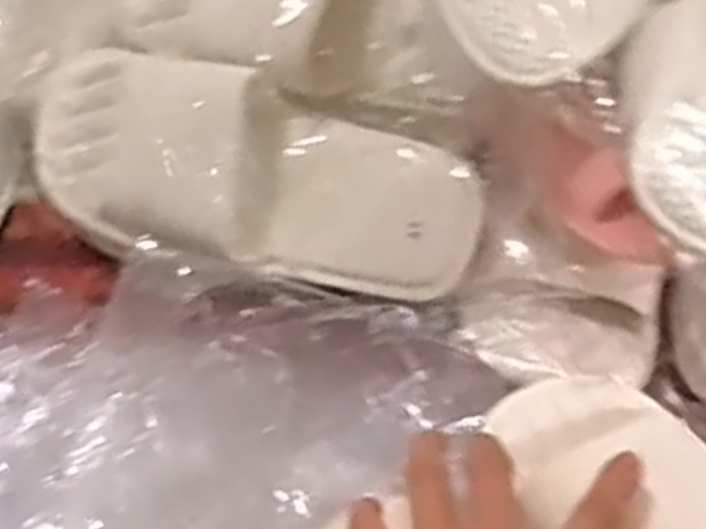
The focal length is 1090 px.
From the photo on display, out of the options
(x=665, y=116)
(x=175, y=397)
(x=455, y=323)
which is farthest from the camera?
(x=455, y=323)

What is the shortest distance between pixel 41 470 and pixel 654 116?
313mm

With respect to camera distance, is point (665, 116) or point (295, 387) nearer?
point (665, 116)

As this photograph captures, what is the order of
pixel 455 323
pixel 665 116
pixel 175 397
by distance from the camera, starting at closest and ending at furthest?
1. pixel 665 116
2. pixel 175 397
3. pixel 455 323

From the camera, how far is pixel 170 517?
1.645 feet

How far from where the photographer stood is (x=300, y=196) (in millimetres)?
564

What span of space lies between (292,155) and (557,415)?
0.611ft

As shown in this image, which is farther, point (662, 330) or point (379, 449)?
point (662, 330)

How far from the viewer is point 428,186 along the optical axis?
557 mm

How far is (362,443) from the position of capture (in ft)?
1.76

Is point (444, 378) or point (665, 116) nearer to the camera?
point (665, 116)

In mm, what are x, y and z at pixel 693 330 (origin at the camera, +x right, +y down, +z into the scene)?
(180, 35, 589)

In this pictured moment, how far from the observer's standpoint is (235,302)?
55.6 cm

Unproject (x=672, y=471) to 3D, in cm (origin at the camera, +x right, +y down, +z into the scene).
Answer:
(15.1, 9.8, 52.6)

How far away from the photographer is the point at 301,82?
0.57 meters

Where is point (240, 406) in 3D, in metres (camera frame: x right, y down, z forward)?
(-0.055, 0.070, 0.534)

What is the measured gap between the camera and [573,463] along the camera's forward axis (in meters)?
0.53

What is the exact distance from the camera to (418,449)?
0.46 metres

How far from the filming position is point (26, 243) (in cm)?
60.0

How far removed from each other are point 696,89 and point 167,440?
0.29 m

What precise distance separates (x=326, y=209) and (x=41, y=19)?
0.21 m

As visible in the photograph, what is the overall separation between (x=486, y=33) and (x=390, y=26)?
4.53 inches

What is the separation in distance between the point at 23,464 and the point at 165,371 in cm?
8.1
